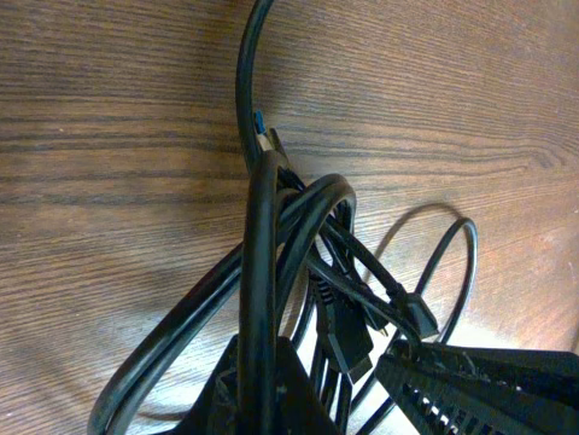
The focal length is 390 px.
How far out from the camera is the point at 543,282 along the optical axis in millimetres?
498

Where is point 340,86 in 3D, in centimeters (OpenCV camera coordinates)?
(2.5, -6.4, 19.2)

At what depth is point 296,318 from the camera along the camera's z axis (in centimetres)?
21.1

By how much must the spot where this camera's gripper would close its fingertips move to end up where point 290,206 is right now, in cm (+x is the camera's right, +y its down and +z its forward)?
(0.6, -3.7, 2.6)

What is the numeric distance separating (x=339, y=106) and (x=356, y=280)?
0.284 ft

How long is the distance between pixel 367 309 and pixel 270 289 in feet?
0.317

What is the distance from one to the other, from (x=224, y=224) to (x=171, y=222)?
0.082 feet

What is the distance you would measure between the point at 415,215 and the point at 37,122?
0.736 ft

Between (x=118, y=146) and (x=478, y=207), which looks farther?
(x=478, y=207)

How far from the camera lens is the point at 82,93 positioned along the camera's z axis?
122 millimetres

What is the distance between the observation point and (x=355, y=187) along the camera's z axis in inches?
8.63

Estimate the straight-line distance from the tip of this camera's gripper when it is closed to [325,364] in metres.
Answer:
0.087

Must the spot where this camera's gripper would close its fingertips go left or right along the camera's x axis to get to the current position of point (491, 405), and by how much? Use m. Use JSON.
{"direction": "right", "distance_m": 0.086}

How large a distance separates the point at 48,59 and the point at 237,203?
87 millimetres

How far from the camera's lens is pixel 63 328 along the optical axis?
0.137m

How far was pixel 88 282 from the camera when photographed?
0.455ft

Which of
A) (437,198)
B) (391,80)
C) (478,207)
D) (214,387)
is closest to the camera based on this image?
(214,387)

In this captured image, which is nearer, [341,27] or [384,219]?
[341,27]

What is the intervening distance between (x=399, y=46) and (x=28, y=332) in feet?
0.705

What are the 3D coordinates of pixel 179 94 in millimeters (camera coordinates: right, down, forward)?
(-41, -45, 142)

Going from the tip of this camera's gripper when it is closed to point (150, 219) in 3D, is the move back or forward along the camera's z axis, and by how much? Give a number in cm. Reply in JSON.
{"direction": "forward", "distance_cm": 5.3}

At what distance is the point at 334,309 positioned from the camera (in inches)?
6.49

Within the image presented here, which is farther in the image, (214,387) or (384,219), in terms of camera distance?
(384,219)

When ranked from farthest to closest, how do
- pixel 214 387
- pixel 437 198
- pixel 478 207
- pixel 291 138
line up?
1. pixel 478 207
2. pixel 437 198
3. pixel 291 138
4. pixel 214 387

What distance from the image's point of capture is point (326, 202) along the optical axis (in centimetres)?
12.3

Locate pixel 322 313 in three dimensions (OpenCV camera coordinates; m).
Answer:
(0.014, 0.040, 0.165)

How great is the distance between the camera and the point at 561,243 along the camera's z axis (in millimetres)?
500
